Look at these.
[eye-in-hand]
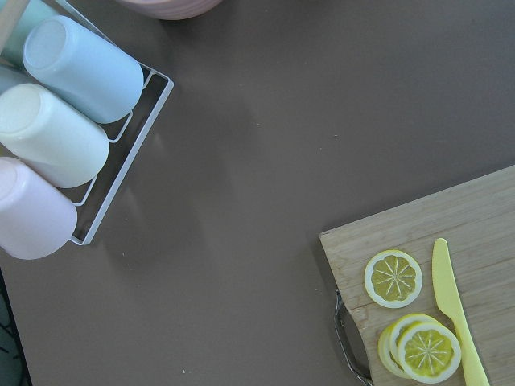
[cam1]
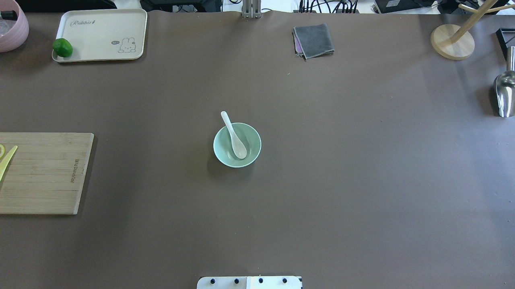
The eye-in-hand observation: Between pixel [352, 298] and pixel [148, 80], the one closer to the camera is pixel [352, 298].
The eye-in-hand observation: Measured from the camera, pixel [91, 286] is 45 cm away.
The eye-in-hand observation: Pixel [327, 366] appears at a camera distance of 40 cm.
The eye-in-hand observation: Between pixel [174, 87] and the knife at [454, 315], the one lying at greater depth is pixel [174, 87].
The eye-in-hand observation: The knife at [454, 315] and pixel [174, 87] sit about 40 cm from each other.
